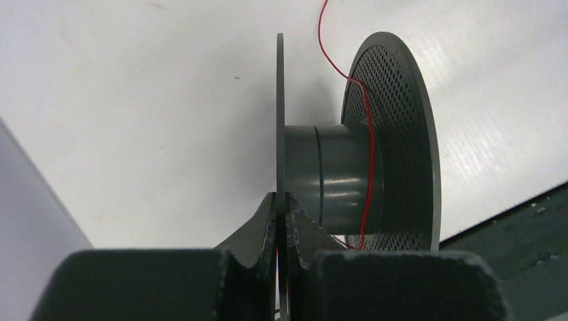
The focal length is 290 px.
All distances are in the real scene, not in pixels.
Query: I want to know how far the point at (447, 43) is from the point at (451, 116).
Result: 7.2 cm
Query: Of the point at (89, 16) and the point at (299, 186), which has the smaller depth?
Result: The point at (299, 186)
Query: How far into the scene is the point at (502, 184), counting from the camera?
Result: 29.7 cm
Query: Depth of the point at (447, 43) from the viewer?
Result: 28.0 cm
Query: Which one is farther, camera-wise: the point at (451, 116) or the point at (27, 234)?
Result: The point at (27, 234)
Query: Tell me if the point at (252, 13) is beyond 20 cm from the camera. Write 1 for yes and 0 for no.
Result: 1
